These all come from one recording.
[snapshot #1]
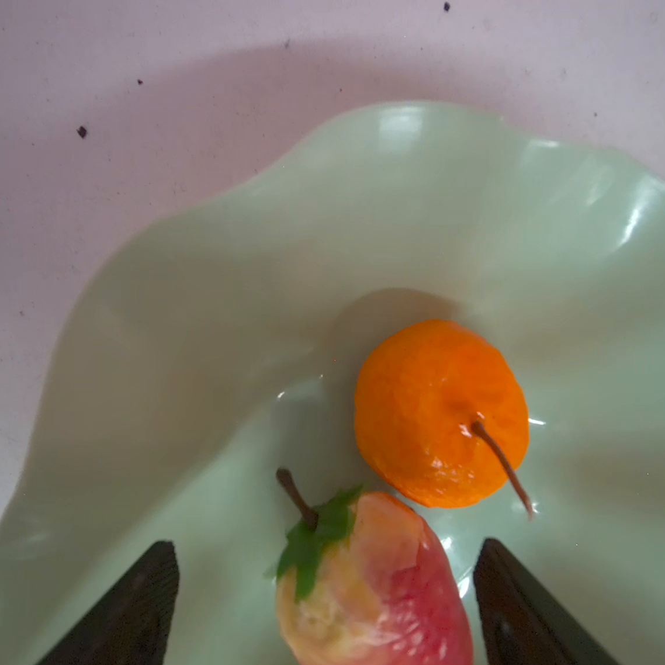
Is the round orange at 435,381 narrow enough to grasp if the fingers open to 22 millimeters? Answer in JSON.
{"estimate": false}
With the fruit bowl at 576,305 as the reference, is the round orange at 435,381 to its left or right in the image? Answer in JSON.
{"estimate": "left"}
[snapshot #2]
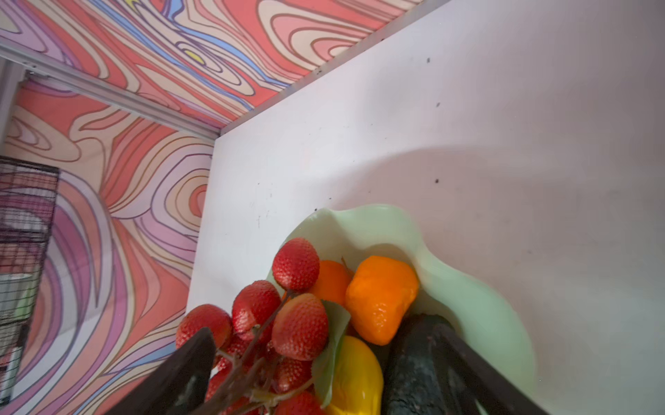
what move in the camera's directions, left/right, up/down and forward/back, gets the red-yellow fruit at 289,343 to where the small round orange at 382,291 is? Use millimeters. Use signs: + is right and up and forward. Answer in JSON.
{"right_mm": 59, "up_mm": 21, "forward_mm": 20}
